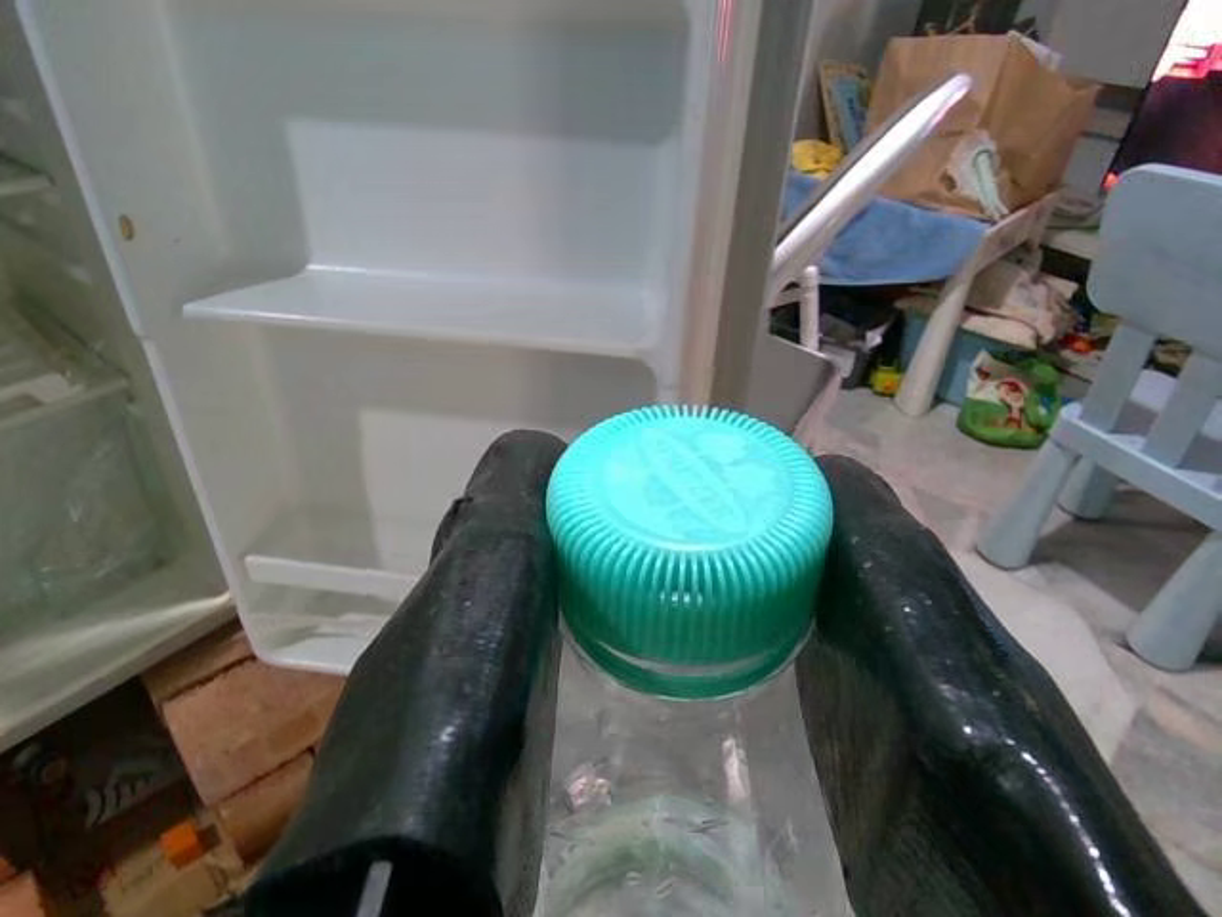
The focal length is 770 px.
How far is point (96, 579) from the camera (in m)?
0.777
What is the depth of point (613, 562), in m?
0.073
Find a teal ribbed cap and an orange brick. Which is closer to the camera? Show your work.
Teal ribbed cap: at (690, 514), depth ≈ 7.6 cm
Orange brick: at (239, 725), depth ≈ 74.5 cm
Comparison: 7.6 < 74.5
Answer: teal ribbed cap
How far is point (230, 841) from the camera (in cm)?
77.6
